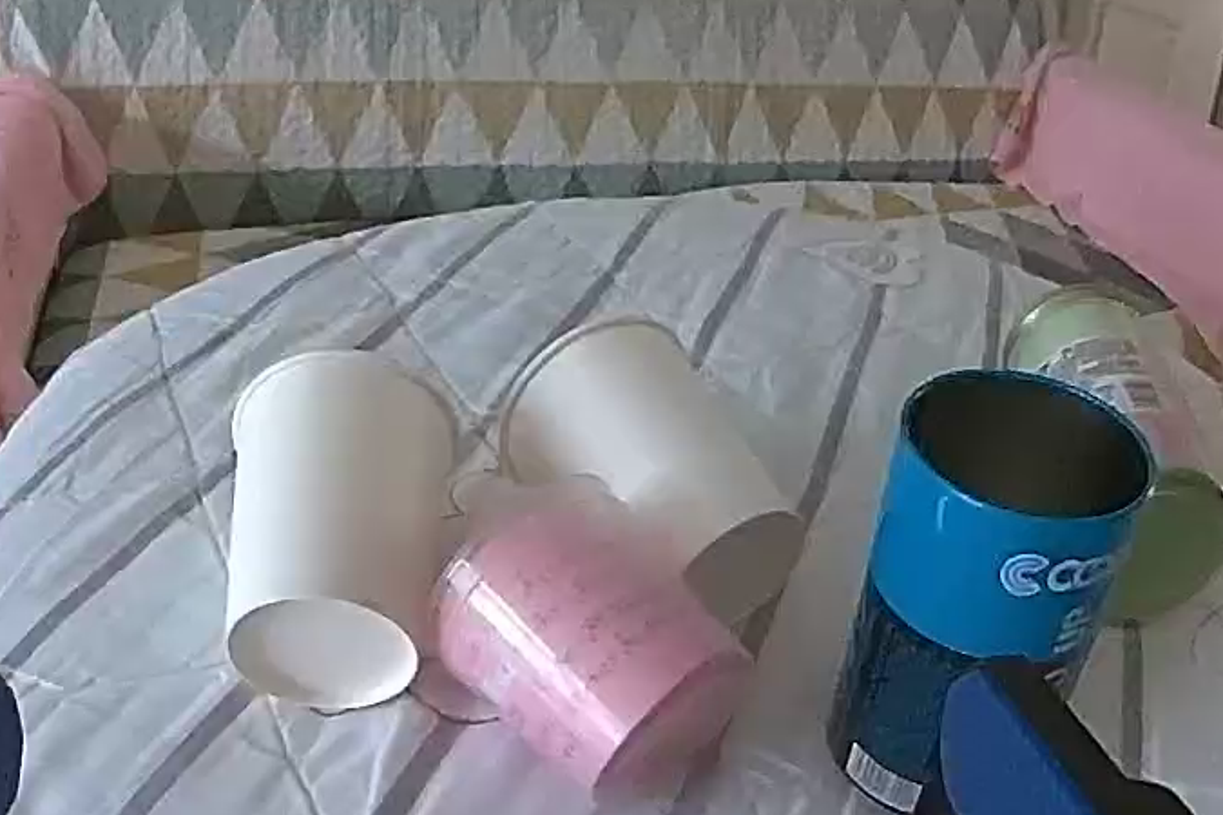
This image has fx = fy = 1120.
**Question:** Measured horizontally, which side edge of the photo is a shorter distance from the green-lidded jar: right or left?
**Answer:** right

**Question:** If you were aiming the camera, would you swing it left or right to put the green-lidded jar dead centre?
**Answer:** right

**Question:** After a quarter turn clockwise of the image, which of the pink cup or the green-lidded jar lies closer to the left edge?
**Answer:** the pink cup

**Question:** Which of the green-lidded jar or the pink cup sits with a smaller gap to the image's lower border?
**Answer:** the pink cup

